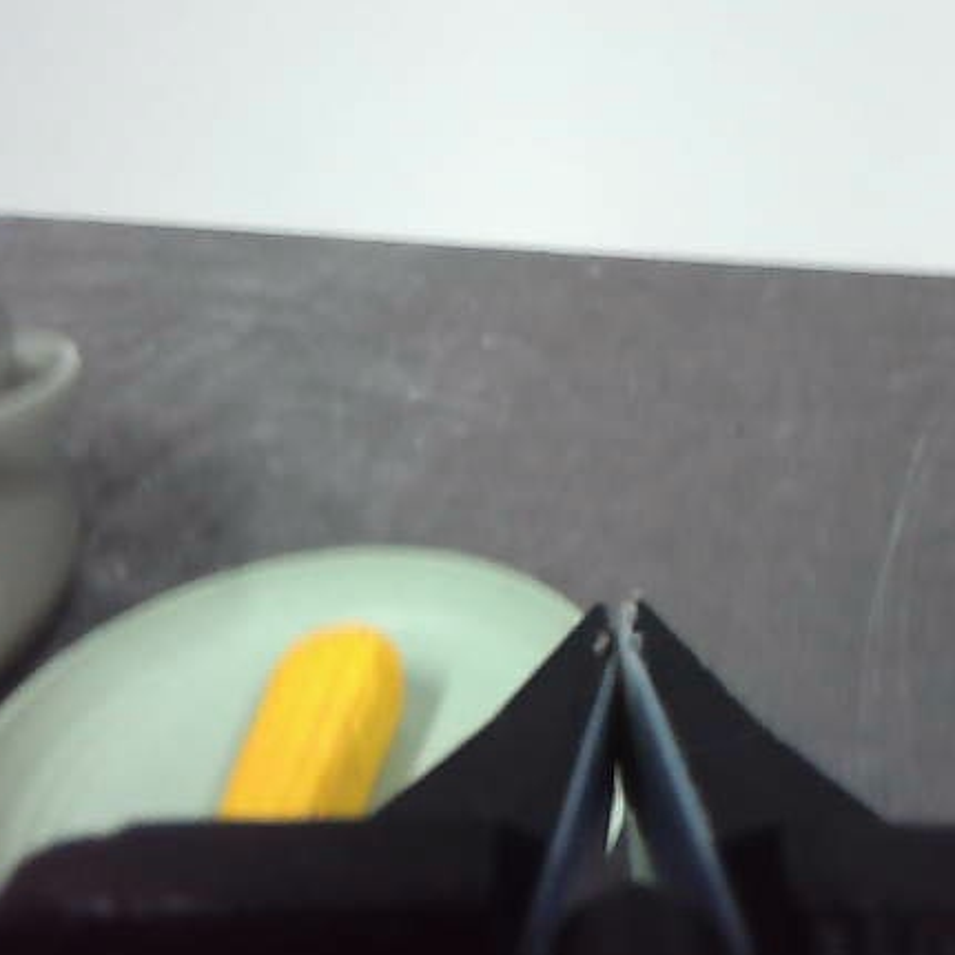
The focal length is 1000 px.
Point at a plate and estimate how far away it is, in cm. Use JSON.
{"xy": [118, 707], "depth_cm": 34.0}
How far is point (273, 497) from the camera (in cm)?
47.9
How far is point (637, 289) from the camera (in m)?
0.730
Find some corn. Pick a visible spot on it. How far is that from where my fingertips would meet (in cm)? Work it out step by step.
Where the fingertips would meet: pixel (619, 628), depth ≈ 13.4 cm
Corn: pixel (320, 721), depth ≈ 29.5 cm
Ahead = object depth - fingertip depth = 29.5 - 13.4 = 16.1 cm
Right of the fingertips ≈ -8.8 cm
Down from the fingertips ≈ 5.8 cm
Distance = √(ahead² + right² + down²) = √(16.1² + (-8.8)² + 5.8²) = 19.2 cm
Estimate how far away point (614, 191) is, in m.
0.784
